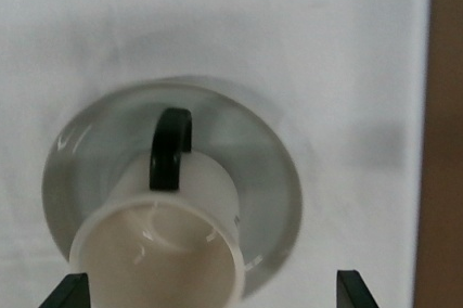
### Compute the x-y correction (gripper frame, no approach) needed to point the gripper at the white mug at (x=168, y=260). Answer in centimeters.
Move the gripper 4.0 centimeters left and 5.3 centimeters down.

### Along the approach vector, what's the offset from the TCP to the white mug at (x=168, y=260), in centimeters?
13.4 centimeters ahead.

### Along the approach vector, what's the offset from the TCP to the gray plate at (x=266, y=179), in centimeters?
13.0 centimeters ahead.

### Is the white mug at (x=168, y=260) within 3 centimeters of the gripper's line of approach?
nope

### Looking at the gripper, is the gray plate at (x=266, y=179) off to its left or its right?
Right.

